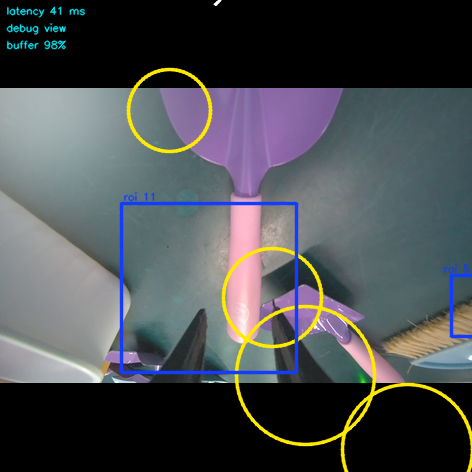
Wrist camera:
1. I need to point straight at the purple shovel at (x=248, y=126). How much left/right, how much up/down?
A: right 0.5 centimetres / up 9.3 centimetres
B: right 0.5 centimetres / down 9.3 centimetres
A
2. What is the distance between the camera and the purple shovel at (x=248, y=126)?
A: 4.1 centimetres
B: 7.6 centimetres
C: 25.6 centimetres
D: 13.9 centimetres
B
